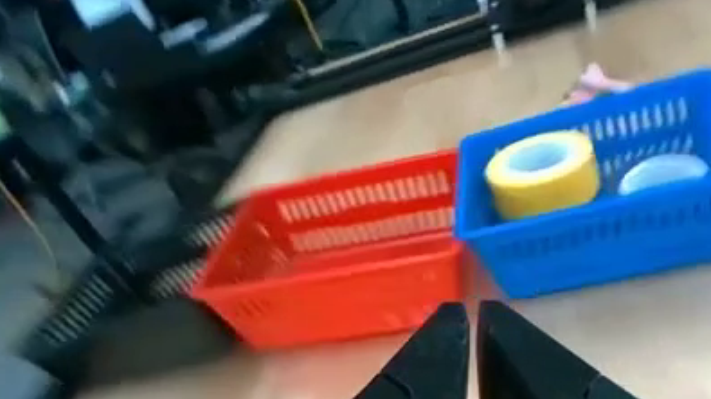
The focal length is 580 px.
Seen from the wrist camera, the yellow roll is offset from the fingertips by 0.059 m to the right.
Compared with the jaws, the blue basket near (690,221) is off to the right.
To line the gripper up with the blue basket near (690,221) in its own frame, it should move 0.119 m to the right and 0.036 m down.
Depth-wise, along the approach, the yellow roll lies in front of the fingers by 0.213 m.
